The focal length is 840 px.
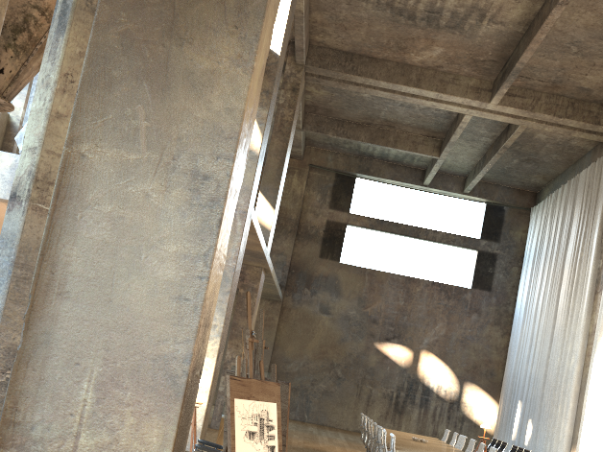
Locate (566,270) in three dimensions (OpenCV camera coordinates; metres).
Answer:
(7.35, 1.22, 23.05)

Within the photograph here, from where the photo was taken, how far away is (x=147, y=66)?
18.7 ft

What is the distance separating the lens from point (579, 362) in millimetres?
20299

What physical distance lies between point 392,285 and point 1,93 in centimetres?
2178

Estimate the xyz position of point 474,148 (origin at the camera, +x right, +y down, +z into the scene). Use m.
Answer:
(5.32, -2.38, 25.88)

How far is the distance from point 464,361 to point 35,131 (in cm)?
2374

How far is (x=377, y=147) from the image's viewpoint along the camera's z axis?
91.8 feet

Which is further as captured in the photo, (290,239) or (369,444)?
(290,239)

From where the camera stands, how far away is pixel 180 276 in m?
5.45

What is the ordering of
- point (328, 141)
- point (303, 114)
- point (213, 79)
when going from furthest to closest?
point (328, 141) > point (303, 114) > point (213, 79)

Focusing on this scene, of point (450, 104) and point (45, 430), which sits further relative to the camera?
point (450, 104)

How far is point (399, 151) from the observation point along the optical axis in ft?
85.0

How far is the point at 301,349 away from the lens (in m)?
28.7

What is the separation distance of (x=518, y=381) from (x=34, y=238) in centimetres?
2149

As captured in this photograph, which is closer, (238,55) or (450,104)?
(238,55)

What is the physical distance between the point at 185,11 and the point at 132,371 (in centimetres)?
239

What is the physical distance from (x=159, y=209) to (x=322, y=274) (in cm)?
2379

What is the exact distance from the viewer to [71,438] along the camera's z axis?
5.28 meters

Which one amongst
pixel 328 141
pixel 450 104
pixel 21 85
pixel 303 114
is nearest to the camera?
pixel 21 85

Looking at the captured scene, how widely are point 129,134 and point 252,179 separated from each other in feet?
22.9

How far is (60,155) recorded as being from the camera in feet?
22.4

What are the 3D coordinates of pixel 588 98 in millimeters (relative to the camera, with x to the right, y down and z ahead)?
(6878, -3058, 20172)

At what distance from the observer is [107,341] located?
5.38 meters
